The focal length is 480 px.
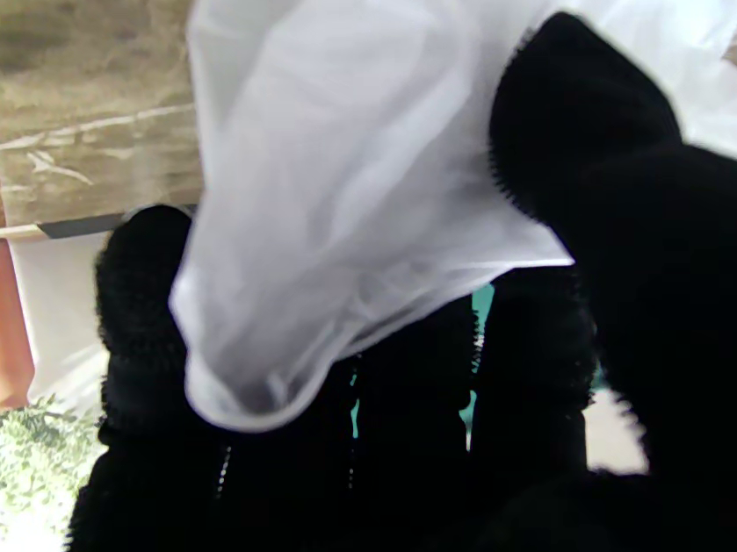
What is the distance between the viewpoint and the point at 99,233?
47.5 cm

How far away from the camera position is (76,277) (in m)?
0.468

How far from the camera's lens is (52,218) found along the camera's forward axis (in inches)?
15.38

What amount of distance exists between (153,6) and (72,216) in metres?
0.308

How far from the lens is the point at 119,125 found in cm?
23.2

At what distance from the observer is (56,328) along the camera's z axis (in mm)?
462

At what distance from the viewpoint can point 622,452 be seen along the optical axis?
0.578 m

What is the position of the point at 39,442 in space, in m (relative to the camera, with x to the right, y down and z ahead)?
(-0.309, 0.158, 0.465)

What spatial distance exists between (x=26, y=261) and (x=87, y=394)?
13.5cm

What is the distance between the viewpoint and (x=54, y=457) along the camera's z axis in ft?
1.537

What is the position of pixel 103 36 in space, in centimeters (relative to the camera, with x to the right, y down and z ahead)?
(-8.5, -7.7, 15.8)

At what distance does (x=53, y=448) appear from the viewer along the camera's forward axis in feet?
1.537

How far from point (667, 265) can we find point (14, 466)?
22.66 inches

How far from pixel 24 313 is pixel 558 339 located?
19.88 inches

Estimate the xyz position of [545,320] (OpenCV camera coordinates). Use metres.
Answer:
(0.037, 0.009, 0.098)

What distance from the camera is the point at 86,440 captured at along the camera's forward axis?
1.560 feet

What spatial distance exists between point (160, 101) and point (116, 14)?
6.6cm

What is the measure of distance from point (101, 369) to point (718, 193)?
0.521 m
